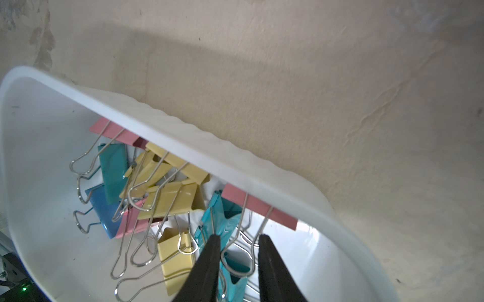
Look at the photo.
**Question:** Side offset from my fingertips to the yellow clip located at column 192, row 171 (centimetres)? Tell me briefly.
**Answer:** Around 3.5 cm left.

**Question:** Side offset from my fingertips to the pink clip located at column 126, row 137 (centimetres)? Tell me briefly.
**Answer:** Around 9.4 cm left.

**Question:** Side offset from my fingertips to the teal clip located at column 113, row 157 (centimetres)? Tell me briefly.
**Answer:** Around 11.5 cm left.

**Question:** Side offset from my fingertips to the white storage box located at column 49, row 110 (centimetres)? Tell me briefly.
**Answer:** Around 14.9 cm left.

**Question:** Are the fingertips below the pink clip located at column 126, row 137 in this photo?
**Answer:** Yes.

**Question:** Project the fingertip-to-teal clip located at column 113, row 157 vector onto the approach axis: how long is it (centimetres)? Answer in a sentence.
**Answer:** The teal clip located at column 113, row 157 is 7.1 cm ahead.

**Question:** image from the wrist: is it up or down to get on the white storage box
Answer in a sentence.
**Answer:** Go up.

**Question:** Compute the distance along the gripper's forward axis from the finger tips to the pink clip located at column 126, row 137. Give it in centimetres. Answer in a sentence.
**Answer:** The pink clip located at column 126, row 137 is 6.6 cm ahead.

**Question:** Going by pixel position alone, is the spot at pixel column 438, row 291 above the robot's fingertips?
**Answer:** No.

